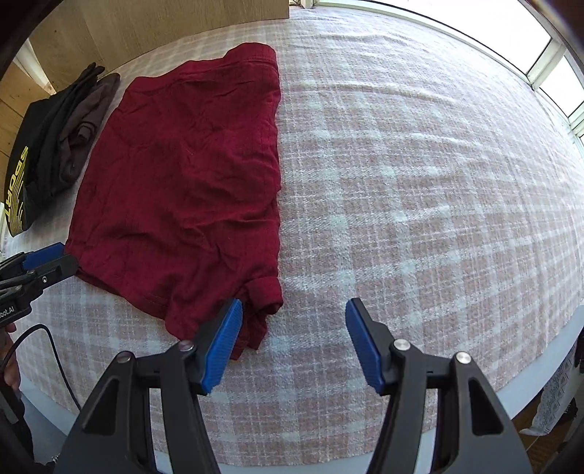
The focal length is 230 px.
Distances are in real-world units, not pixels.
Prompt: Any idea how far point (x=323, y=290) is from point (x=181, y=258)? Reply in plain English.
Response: Close to 130 millimeters.

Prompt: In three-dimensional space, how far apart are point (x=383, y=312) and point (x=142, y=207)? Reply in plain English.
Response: The distance is about 263 millimeters.

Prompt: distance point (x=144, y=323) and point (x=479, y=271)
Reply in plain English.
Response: My estimate is 365 millimeters.

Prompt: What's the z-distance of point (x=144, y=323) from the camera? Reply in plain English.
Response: It's roughly 182 millimeters from the lens.

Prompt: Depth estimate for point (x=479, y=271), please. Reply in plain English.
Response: It's roughly 187 millimeters from the lens.

